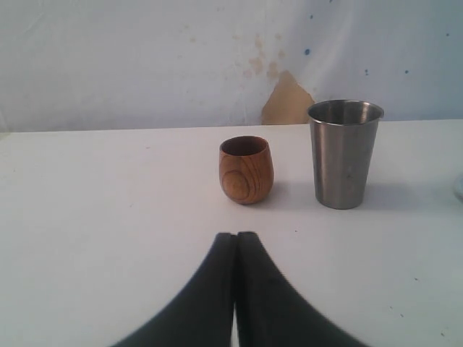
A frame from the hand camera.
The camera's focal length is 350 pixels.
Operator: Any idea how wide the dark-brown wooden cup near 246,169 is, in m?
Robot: 0.070 metres
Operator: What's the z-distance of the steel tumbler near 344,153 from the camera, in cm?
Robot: 40.8 centimetres
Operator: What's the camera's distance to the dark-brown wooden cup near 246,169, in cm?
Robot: 44.3 centimetres
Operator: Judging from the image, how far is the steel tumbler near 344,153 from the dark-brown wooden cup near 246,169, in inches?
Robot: 4.6 inches
